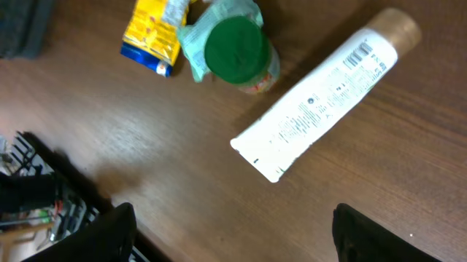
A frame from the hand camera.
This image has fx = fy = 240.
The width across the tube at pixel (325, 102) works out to 5.6 cm.
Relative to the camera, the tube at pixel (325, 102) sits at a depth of 24.8 cm.
